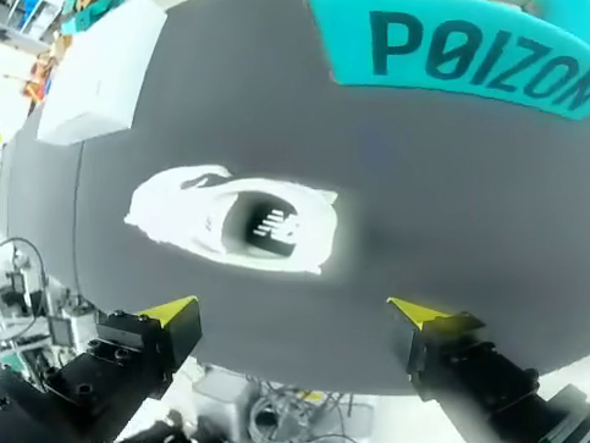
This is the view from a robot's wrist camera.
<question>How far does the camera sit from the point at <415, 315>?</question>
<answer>The depth is 8.5 centimeters.</answer>
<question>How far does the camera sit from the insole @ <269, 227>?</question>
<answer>The depth is 27.0 centimeters.</answer>
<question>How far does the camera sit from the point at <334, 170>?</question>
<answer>The depth is 28.9 centimeters.</answer>
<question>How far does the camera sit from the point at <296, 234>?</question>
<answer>The depth is 26.0 centimeters.</answer>
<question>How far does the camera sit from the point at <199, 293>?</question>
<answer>The depth is 34.1 centimeters.</answer>
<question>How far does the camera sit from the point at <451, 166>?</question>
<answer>The depth is 25.1 centimeters.</answer>
